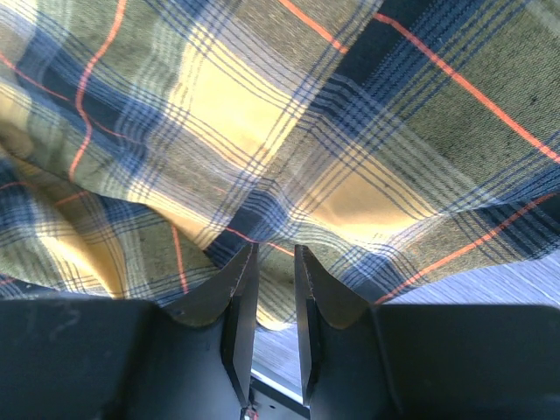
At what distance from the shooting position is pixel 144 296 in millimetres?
209

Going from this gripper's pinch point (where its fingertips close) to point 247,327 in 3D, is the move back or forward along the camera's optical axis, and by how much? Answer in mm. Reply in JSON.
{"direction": "back", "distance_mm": 45}

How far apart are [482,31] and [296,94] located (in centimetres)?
6.1

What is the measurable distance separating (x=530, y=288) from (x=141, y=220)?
0.724ft

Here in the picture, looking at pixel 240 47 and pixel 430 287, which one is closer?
pixel 240 47

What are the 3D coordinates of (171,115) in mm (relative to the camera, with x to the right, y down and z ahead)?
(-51, -44, 160)

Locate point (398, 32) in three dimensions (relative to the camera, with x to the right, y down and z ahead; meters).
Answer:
(0.036, -0.054, 0.103)

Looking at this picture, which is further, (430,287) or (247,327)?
(430,287)

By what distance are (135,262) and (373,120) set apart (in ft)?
0.540

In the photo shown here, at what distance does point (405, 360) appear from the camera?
0.101 feet

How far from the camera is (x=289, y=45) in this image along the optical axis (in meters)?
0.120

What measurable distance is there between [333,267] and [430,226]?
0.199ft

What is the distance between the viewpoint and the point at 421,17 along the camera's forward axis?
0.324 ft

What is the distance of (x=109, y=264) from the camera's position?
211 millimetres

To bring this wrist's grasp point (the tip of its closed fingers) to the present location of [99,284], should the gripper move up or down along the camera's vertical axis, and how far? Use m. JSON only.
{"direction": "down", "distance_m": 0.029}

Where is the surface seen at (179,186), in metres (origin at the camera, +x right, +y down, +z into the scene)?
(-0.055, -0.012, 0.187)

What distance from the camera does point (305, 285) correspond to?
0.096 meters

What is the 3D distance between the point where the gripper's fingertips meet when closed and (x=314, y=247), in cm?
4.3

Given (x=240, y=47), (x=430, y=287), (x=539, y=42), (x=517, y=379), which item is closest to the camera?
(x=517, y=379)

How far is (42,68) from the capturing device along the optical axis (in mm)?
167

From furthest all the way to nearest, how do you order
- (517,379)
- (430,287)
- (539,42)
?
(430,287) → (539,42) → (517,379)

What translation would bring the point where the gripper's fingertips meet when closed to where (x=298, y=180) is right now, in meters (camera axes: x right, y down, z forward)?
(0.011, -0.031, 0.006)

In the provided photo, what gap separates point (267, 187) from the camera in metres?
0.169

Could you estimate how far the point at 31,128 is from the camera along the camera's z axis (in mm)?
200

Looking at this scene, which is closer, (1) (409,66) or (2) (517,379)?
(2) (517,379)

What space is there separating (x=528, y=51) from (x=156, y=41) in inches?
5.24

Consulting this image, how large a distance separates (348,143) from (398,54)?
3.6cm
